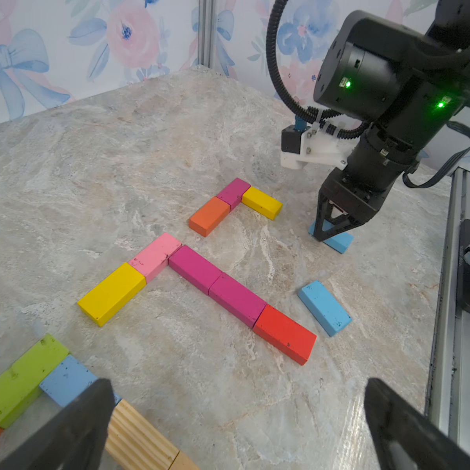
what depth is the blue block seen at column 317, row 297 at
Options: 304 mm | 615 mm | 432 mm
304 mm
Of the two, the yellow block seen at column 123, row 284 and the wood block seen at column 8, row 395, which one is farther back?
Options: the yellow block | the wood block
the yellow block
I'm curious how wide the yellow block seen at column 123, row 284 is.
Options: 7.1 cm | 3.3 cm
3.3 cm
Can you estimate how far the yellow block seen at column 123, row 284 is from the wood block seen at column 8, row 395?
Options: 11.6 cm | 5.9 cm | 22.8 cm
11.6 cm
